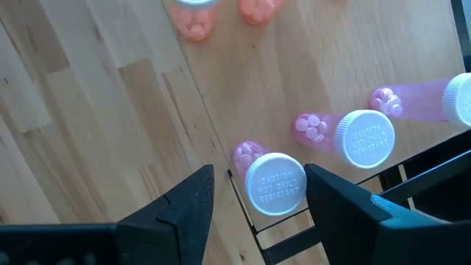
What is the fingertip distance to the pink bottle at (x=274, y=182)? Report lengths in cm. around 1.2cm
